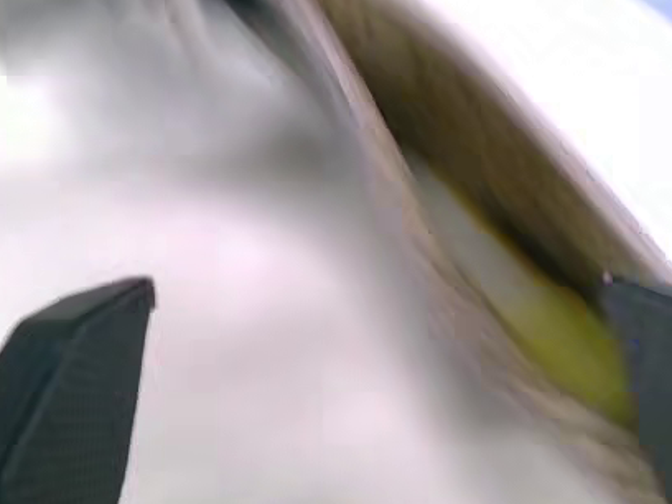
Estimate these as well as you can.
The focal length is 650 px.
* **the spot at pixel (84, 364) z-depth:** 2.9 inches
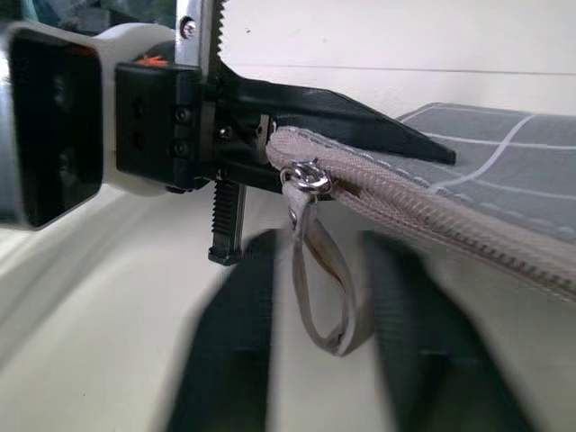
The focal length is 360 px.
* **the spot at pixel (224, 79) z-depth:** 4.5 inches
